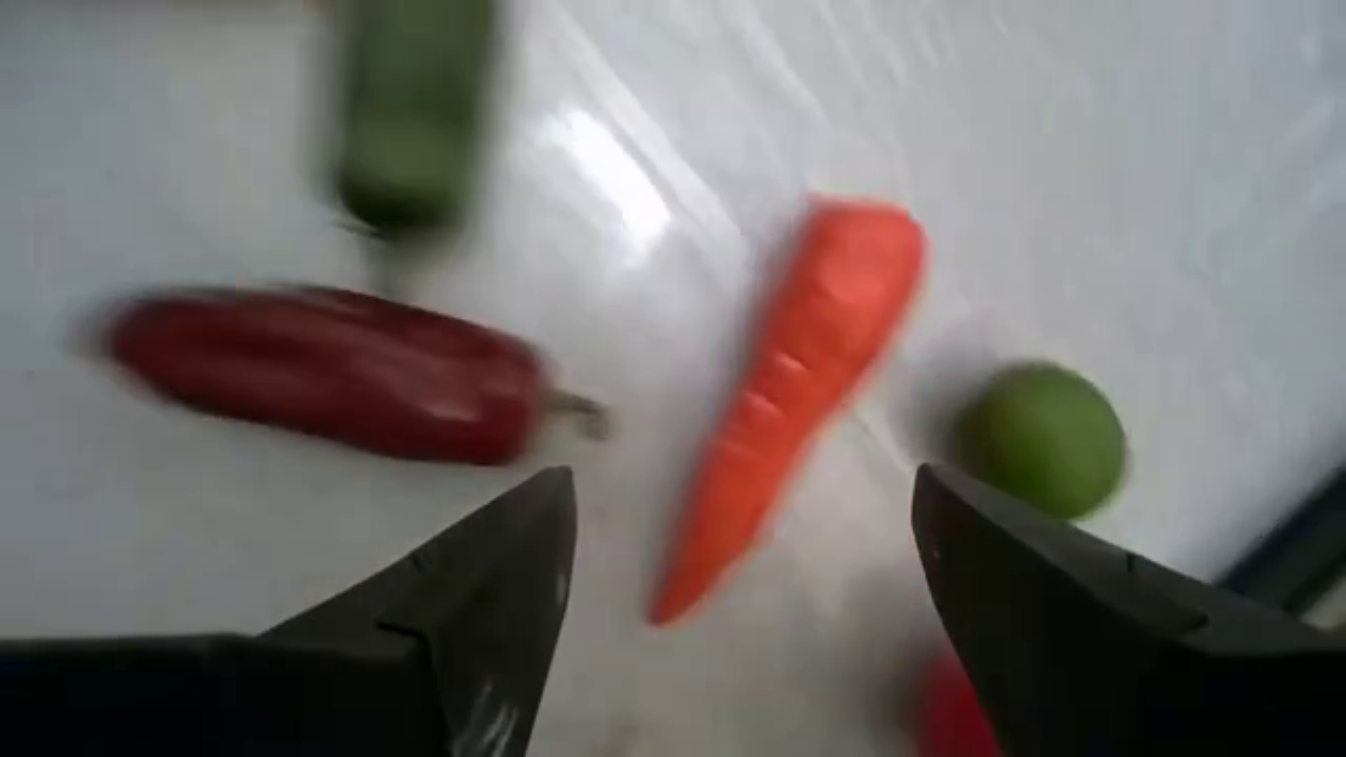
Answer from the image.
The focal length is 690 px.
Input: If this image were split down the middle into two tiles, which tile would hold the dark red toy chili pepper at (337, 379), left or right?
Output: left
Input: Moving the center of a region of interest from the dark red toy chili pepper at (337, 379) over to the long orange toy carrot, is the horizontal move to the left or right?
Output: right
